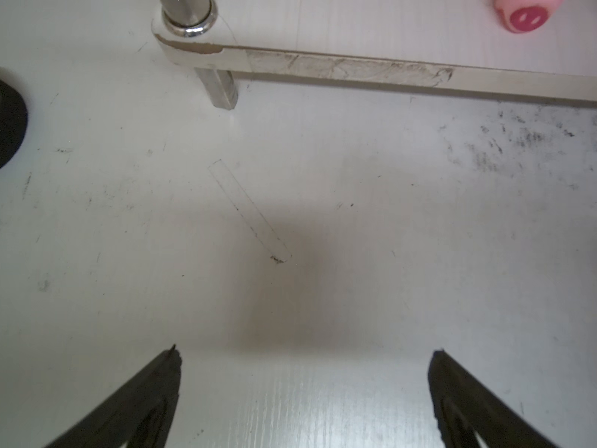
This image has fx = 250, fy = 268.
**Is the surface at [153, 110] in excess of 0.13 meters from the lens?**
yes

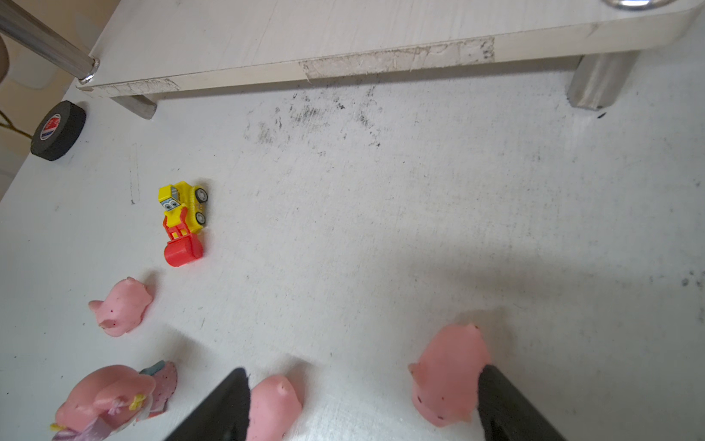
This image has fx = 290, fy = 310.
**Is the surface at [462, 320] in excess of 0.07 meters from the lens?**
yes

